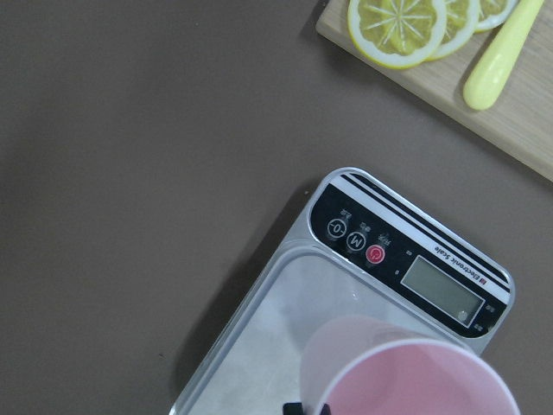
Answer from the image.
Under 400 mm from the camera, the spot at pixel column 205, row 169?
Answer:
Yes
The spot at pixel column 288, row 131 from the spot at pixel column 205, row 169, distance?
Answer:
59 mm
Quick check: how far is the spot at pixel column 387, row 135 from the spot at pixel column 486, row 208?
Answer:
86 mm
Tell me how far it is between the spot at pixel column 222, row 135 and the spot at pixel column 253, row 48.
Answer:
58 mm
What is the distance between the camera and the spot at pixel column 253, row 48?
Answer:
256 mm
